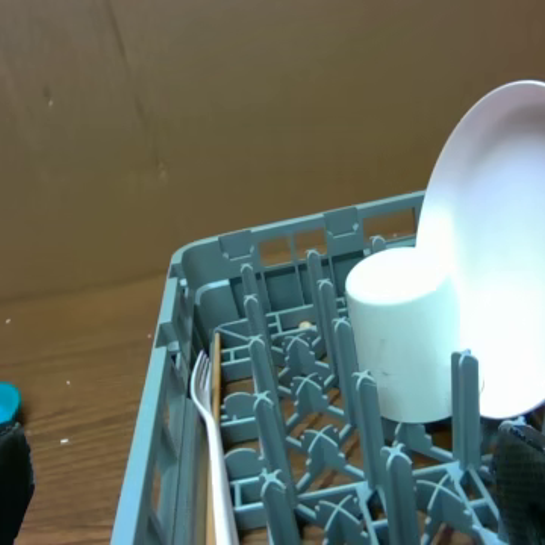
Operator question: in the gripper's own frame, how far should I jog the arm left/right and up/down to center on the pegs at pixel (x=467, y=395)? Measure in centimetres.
In the gripper's own frame, pointing the fingers straight at the pegs at pixel (x=467, y=395) calls for a shift of 10.4 cm to the right and 9.1 cm down.
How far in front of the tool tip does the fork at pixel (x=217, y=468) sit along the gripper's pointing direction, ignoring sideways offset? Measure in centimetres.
The fork at pixel (x=217, y=468): 13.8 cm.
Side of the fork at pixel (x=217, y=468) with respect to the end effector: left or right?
Confirmed: left.
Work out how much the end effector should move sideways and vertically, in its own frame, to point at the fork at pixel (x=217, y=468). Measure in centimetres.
It's 2.7 cm to the left and 15.1 cm down.
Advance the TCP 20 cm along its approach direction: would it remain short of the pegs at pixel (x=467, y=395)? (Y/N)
N
